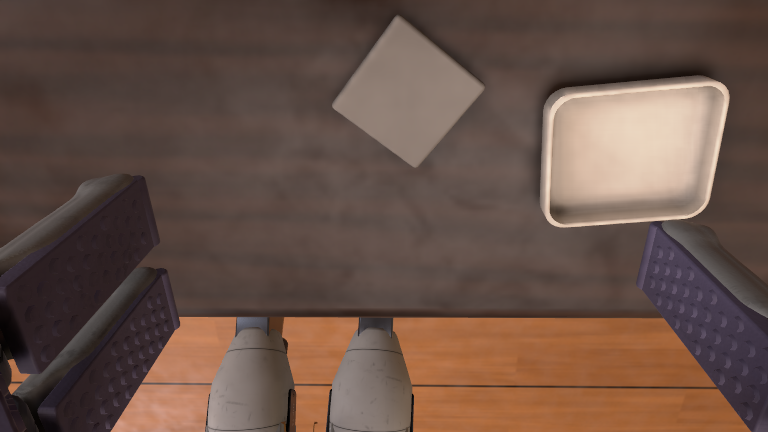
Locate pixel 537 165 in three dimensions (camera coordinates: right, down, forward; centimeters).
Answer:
(7.4, -2.4, 25.1)

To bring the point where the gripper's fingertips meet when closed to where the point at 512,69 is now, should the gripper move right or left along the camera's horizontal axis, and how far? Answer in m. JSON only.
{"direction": "right", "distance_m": 0.053}

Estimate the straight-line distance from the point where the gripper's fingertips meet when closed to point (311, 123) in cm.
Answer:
13.0

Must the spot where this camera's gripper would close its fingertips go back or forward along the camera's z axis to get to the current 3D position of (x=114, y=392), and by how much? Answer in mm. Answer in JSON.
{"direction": "back", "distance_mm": 20}

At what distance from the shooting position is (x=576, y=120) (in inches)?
9.37

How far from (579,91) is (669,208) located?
7.9 centimetres

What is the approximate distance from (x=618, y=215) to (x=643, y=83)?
63mm

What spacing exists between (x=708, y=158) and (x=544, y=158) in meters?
0.073

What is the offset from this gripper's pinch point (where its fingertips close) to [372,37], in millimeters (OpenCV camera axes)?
(-9, -87, 94)

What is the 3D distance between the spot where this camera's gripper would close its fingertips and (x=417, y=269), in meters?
0.150

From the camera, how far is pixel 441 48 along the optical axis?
0.224 m

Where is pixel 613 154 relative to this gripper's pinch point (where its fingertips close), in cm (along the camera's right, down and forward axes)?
(10.4, -3.8, 11.2)

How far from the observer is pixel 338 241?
274mm

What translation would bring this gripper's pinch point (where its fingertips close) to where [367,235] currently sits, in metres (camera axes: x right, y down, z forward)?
(-0.013, 0.001, 0.139)

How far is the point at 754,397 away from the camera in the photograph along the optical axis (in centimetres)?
9.0

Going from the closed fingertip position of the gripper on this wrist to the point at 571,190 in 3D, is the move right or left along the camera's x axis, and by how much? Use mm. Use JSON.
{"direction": "right", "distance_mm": 87}

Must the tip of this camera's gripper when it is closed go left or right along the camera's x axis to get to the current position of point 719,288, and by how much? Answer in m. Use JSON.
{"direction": "right", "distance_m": 0.061}

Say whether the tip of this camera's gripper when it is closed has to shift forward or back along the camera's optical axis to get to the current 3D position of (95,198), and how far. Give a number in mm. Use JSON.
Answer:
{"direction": "back", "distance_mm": 22}

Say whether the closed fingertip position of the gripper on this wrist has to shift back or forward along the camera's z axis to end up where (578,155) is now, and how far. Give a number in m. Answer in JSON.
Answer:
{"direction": "forward", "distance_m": 0.113}

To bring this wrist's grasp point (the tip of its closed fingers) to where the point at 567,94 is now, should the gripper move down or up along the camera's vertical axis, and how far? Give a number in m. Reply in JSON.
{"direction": "up", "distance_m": 0.061}
